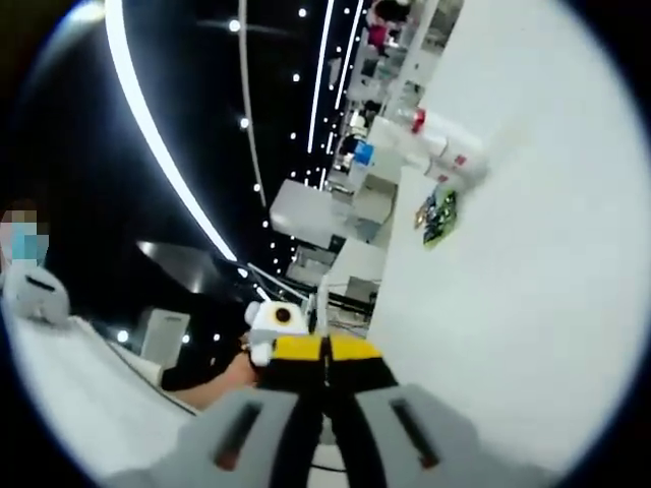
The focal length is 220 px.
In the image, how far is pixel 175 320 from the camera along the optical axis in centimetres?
215.1

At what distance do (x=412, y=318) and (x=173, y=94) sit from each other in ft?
8.704

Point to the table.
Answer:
(509,285)

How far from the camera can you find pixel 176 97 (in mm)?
1449

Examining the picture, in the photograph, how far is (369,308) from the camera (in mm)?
884

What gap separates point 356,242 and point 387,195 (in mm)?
2003

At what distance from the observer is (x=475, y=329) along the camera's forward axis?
0.178m

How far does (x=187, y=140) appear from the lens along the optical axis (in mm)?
1950

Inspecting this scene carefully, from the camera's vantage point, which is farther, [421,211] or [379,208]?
[379,208]

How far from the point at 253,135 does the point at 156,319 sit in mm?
3039

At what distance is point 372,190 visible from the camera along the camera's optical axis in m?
3.812

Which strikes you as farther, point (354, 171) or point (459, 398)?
point (354, 171)

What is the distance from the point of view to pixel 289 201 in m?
4.942

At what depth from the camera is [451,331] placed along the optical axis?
0.723 ft

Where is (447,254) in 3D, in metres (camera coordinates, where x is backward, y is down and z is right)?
(-0.305, 0.022, 0.195)

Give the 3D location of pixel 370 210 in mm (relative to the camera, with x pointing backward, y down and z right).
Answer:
(-3758, -540, 801)

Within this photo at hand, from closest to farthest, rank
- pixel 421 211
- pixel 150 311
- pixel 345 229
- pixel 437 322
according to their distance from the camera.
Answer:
pixel 437 322 → pixel 421 211 → pixel 150 311 → pixel 345 229

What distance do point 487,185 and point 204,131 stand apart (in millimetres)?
2926
